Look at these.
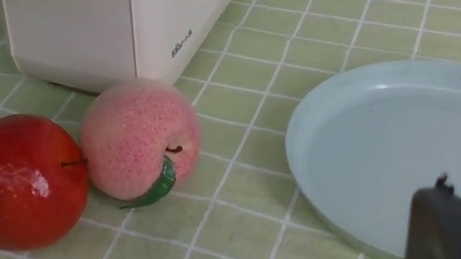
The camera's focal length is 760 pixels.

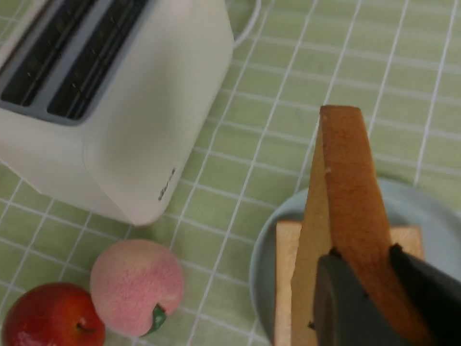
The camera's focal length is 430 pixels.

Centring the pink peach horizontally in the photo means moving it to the right.
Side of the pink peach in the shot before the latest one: left.
